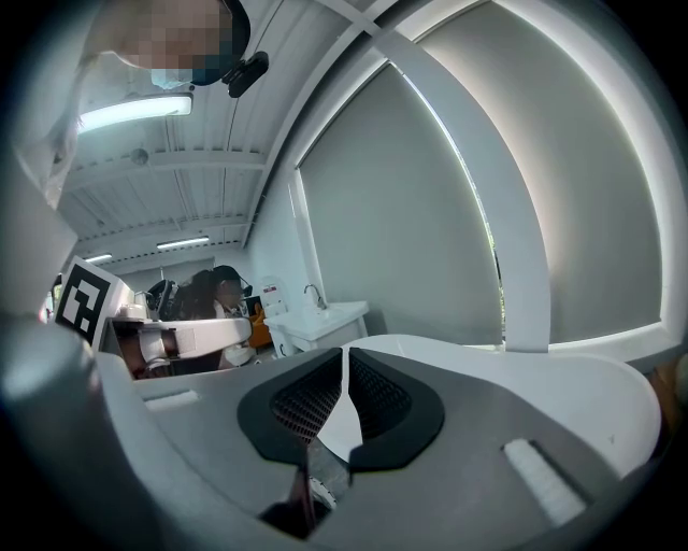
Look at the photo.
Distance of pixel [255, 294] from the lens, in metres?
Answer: ~4.527 metres
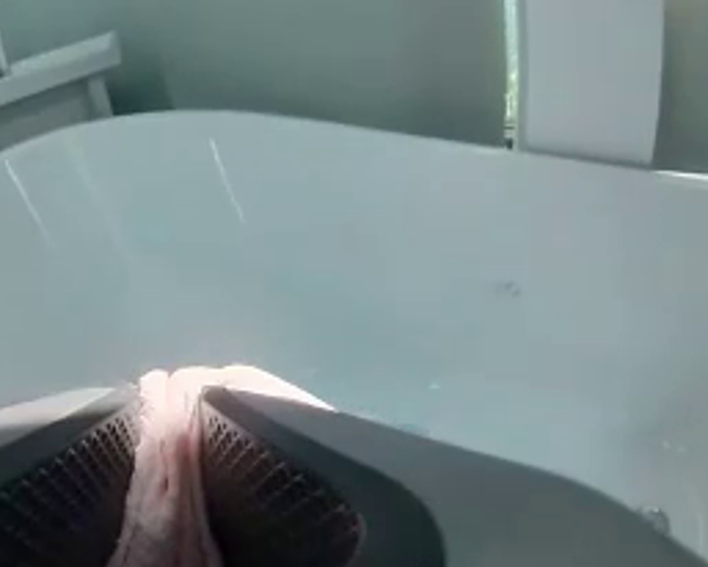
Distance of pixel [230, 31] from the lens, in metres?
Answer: ~0.789 metres
